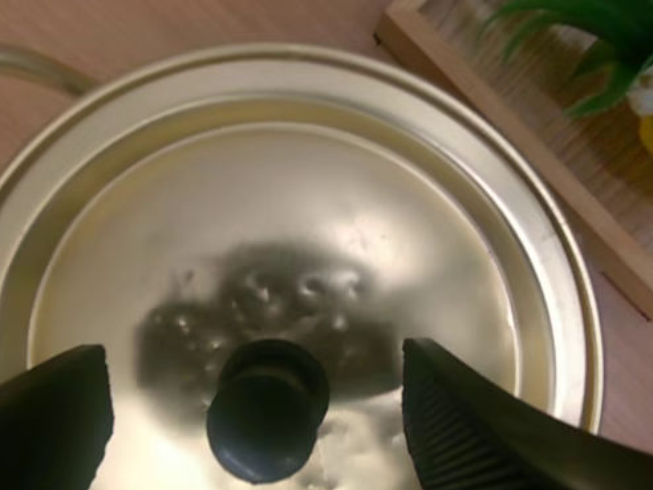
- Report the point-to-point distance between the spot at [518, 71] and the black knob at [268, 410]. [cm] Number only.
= 15.6
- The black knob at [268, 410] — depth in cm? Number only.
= 10.6
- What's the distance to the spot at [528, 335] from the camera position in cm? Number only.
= 13.8
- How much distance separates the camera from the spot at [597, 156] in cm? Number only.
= 19.6
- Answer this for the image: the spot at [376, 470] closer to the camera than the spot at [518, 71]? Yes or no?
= Yes
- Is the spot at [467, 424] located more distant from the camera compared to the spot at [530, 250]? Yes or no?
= No
